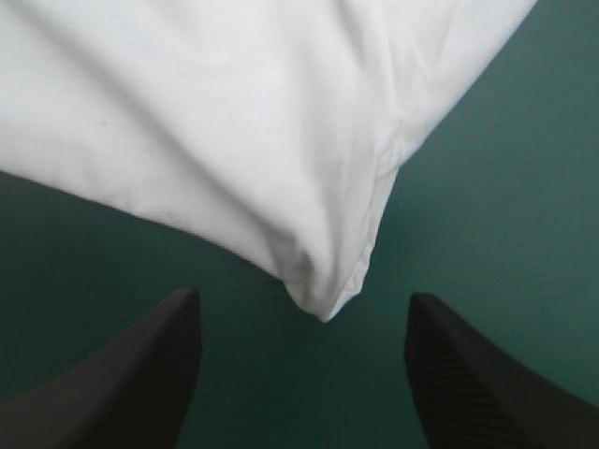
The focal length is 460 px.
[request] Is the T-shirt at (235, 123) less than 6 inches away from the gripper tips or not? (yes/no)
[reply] Yes
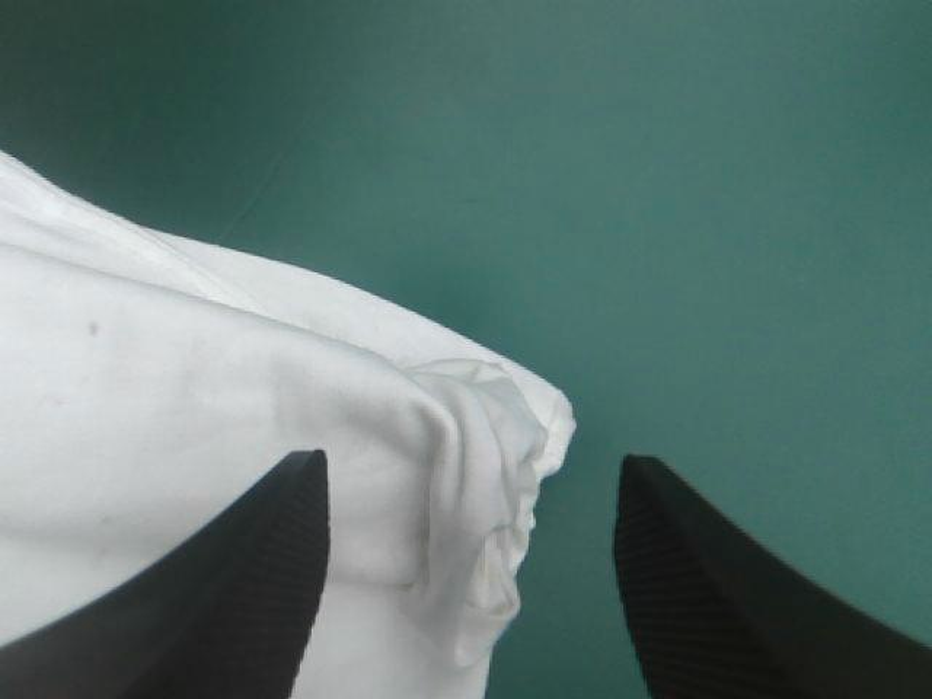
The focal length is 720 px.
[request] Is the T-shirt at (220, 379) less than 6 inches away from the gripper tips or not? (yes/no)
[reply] Yes
